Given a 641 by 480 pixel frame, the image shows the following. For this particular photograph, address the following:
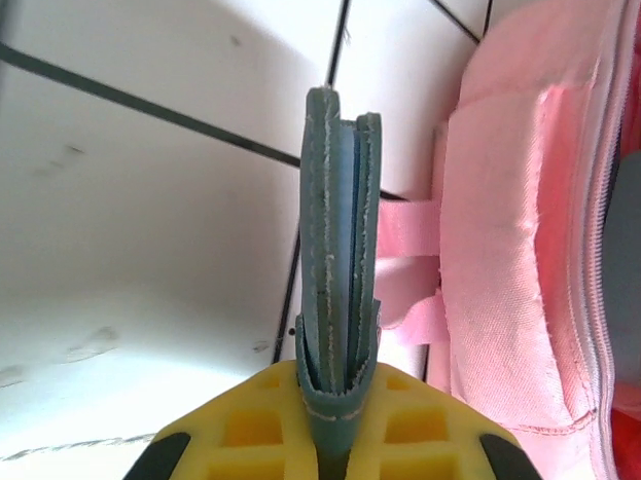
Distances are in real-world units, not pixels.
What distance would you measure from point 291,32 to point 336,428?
0.442 feet

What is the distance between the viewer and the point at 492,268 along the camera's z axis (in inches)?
5.65

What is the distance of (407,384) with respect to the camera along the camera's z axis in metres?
0.079

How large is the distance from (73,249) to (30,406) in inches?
1.68

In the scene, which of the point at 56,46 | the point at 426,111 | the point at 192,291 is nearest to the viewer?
the point at 56,46

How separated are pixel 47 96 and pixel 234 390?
88mm

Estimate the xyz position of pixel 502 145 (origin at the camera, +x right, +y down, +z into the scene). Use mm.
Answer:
(63, -33, 141)

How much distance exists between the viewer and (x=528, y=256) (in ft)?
0.440

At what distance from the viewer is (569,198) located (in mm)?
136

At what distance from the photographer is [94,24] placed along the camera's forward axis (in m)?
0.108

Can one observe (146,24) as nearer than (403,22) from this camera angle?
Yes

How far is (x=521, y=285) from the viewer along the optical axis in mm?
137

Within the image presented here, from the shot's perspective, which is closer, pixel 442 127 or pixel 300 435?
pixel 300 435

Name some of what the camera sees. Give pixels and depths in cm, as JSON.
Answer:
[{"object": "teal square", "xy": [335, 260], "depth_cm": 6.1}]

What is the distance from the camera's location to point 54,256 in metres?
0.106

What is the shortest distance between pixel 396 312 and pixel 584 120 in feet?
0.353

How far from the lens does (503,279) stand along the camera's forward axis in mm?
141

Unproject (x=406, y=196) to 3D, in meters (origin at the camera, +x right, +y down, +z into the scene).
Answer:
(0.041, -0.021, 0.195)
